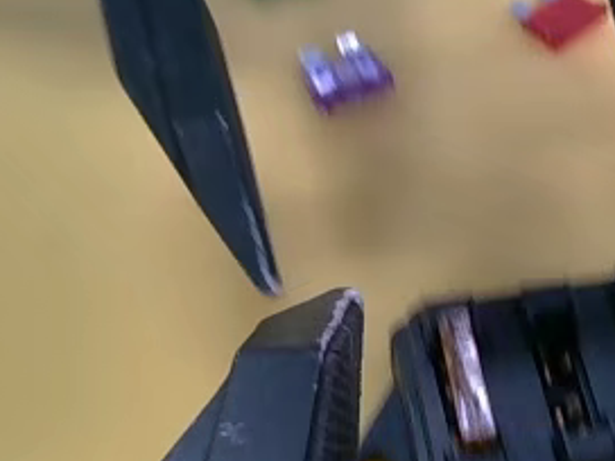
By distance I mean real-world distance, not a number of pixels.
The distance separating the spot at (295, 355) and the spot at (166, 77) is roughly 0.08 m.
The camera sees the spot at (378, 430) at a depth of 0.15 m.
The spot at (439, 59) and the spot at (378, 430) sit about 0.10 m from each other.
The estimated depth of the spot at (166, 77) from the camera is 0.15 m.
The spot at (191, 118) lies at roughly 0.15 m from the camera.
